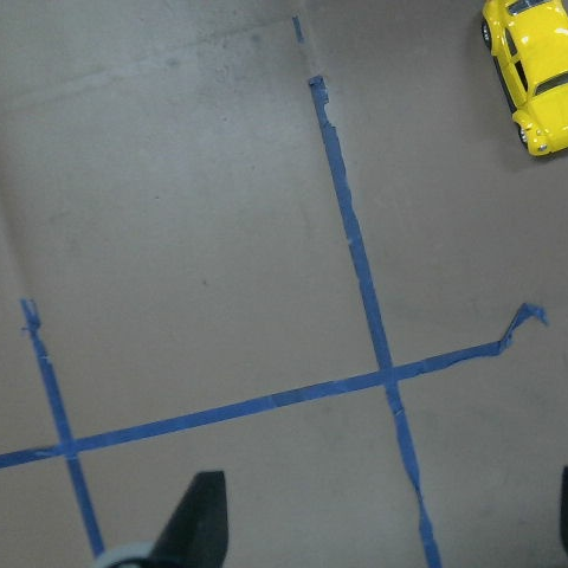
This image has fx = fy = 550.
1. Operator check: the yellow beetle car at pixel 528,34 left or right of TCP?
(A) left (B) right
B
2. Is the yellow beetle car at pixel 528,34 still farther away than 100mm along the line the tool tip is pointing?
(A) Yes (B) No
A
